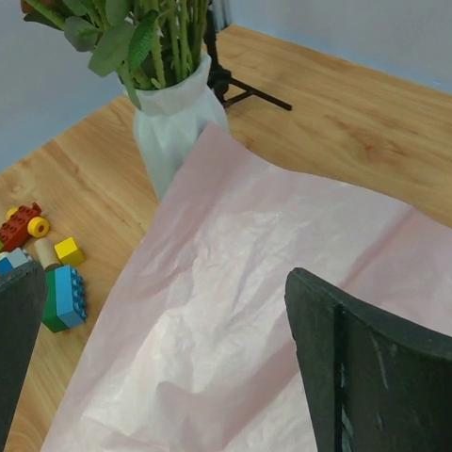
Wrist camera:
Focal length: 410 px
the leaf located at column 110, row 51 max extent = 32 mm
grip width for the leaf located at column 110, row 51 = 16 mm
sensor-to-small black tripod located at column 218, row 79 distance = 591 mm
